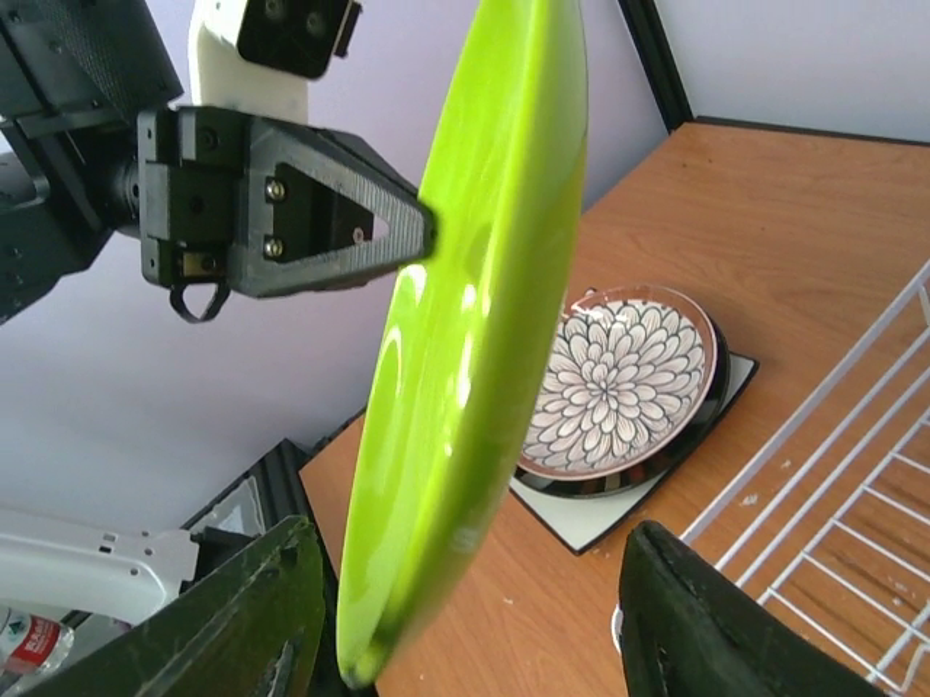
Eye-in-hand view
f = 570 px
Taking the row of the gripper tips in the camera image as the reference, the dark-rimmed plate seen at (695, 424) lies above it.
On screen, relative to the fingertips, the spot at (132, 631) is lower.
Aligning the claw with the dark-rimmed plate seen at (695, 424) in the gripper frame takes 16.9 cm right and 17.8 cm down.
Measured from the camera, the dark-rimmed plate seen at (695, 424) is 42.8 cm away.
